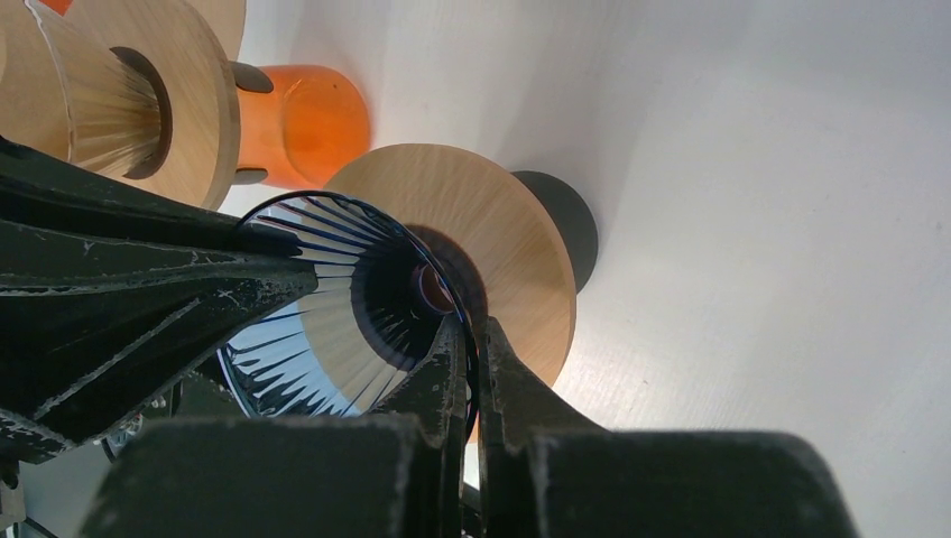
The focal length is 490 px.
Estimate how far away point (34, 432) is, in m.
0.118
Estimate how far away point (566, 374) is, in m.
0.325
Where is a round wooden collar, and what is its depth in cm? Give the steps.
Position in the image: (437, 185)
Edges: (381, 148), (575, 320)
Apparent span = √((575 − 381)² + (320 − 148)²) = 259 px
Real span ≈ 9.7 cm
Depth = focal length × real span / apparent span = 490 × 9.7 / 259 = 18.4 cm
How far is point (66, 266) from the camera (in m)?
0.101
